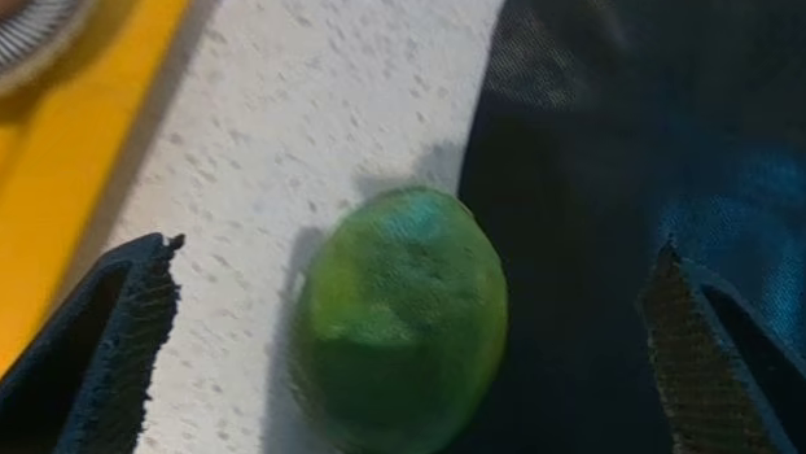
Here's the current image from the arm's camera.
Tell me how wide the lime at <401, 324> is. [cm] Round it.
7 cm

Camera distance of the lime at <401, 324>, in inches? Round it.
8 in

